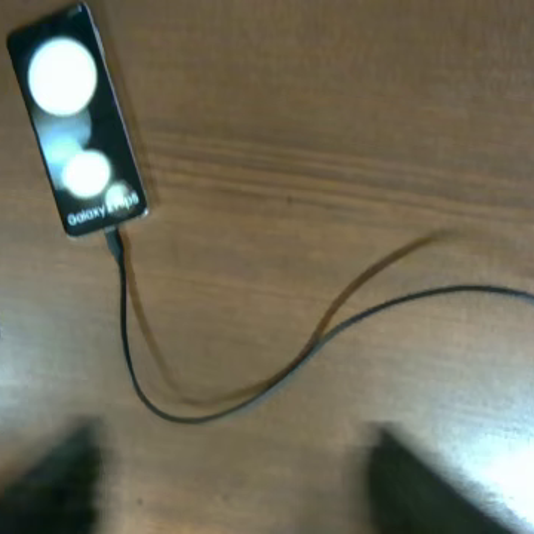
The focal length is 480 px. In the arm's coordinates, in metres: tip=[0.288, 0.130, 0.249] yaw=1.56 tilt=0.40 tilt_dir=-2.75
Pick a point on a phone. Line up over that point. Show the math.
Phone: pixel (55, 46)
Going straight down, the gripper lands at: (299, 294)
Gap right in the image ≈ -0.182 m
Gap up in the image ≈ 0.183 m
Image right, in the arm's axes = (cos(yaw), sin(yaw)) = (cos(1.56), sin(1.56)) = (0.011, 1.000)
Image up, in the arm's axes = (-sin(yaw), cos(yaw)) = (-1.000, 0.011)
Move = gap right × image right + gap up × image up = -0.182 × (0.011, 1.000) + 0.183 × (-1.000, 0.011) = (-0.185, -0.180) m
Goal = tip + move = (0.288, 0.130) + (-0.185, -0.180) = (0.103, -0.050) m
Length of the move = √((-0.185)² + (-0.180)²) = 0.258 m
Already lined up (within 0.02 m)? 0.258 ≥ 0.02, so no
